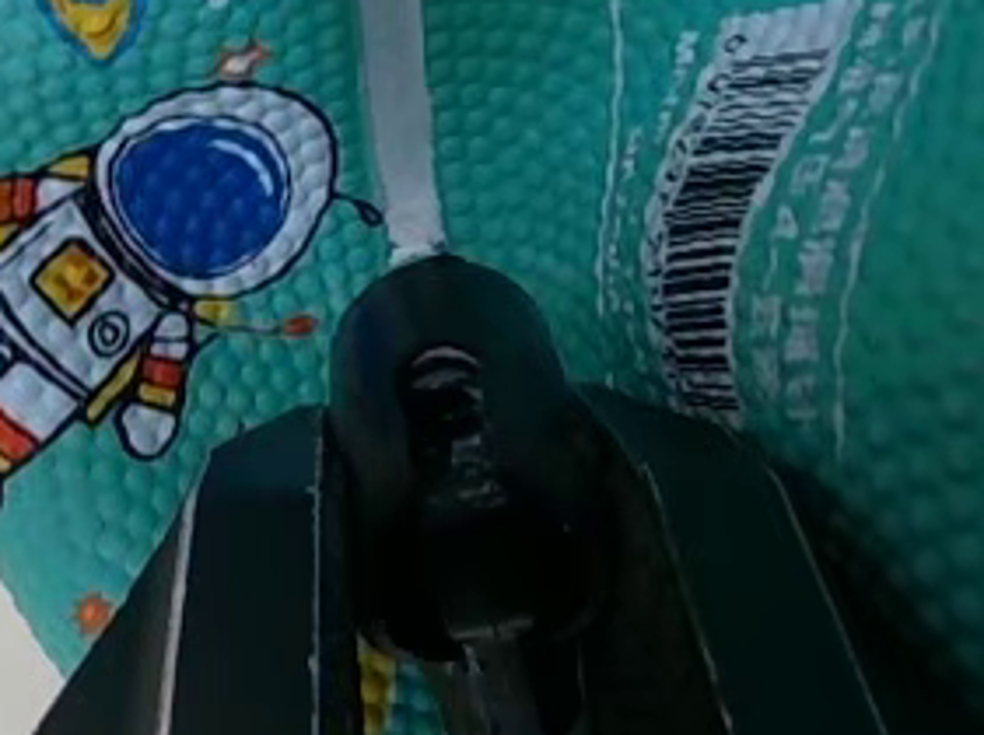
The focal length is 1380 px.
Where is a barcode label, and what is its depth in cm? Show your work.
Location: (775, 61)
Endpoints: (671, 387), (783, 11)
Apparent span = √((783 - 671)² + (387 - 11)²) = 392 px
Physical span ≈ 2.7 cm
Distance from the camera = focal length × physical span / apparent span = 1380 × 2.7 / 392 = 9.5 cm
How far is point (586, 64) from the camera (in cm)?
10.3
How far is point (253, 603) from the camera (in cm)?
7.2
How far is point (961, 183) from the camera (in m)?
0.073
